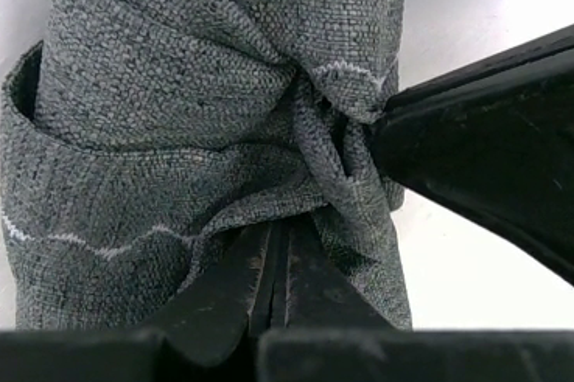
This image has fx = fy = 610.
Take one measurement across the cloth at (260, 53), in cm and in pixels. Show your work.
Real size: about 6.9 cm
Edges: (22, 57), (395, 52)
Size in pixels = sqrt((395 - 22)^2 + (57 - 52)^2) = 373 px
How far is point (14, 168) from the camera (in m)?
0.11
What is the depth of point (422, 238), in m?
0.19
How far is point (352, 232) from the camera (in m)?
0.12
